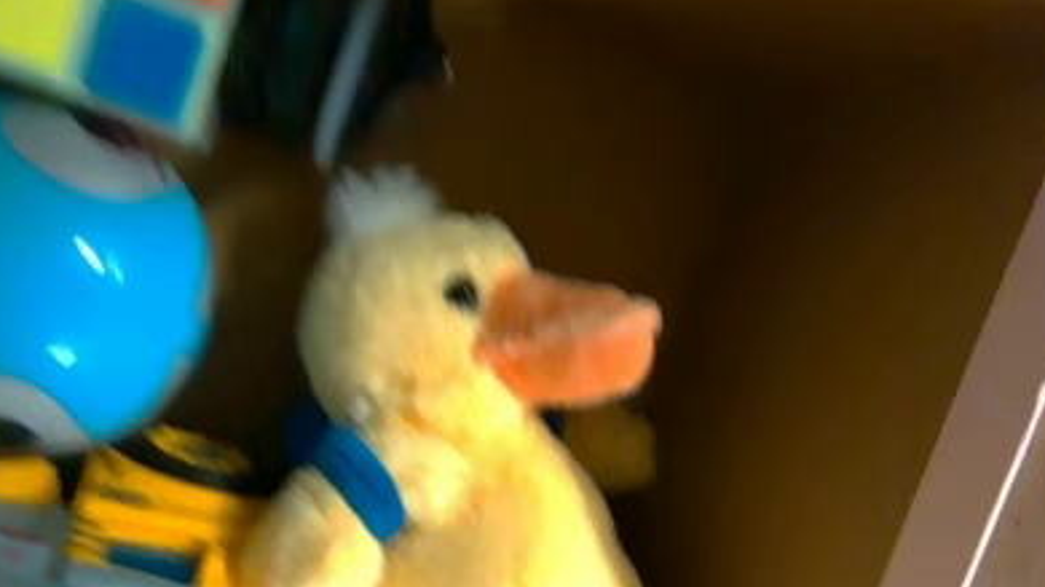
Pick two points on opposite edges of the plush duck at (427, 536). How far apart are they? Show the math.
Real size ~ 7.2 cm
Edge pixels: (235, 566), (606, 510)
Size in pixels = sqrt((606 - 235)**2 + (566 - 510)**2) = 375 px
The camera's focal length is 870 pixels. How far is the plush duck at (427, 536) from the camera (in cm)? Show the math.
Distance from the camera = focal length * real size / size in pixels = 870 * 7.2 / 375 = 16.7 cm
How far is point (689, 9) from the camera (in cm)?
17.5
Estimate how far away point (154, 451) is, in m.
0.156
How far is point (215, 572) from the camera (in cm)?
15.0
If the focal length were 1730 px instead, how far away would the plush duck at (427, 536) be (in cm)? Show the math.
Distance from the camera = focal length * real size / size in pixels = 1730 * 7.2 / 375 = 33.2 cm
